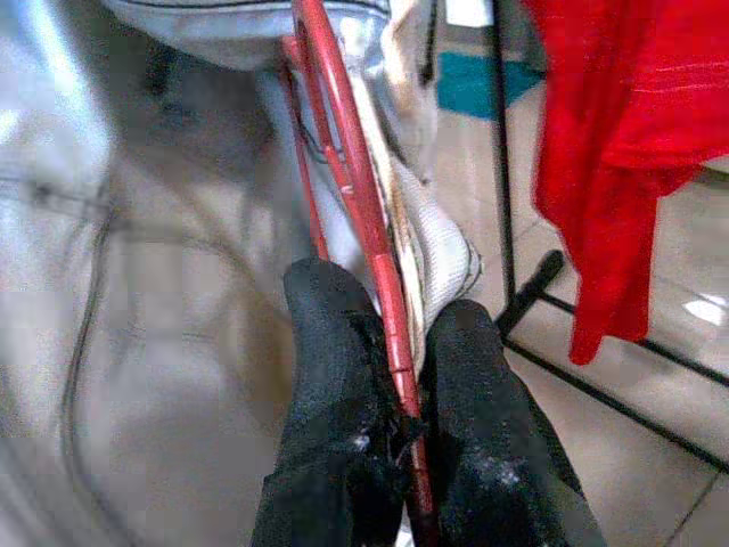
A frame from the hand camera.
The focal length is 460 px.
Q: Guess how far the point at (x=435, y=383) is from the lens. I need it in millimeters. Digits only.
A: 68
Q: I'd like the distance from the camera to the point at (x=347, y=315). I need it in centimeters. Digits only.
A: 7.2
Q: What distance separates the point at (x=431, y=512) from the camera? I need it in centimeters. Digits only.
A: 6.2
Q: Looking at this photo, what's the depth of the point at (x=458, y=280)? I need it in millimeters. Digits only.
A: 85
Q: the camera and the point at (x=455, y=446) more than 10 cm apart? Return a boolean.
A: false
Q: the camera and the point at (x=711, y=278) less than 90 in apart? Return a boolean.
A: true
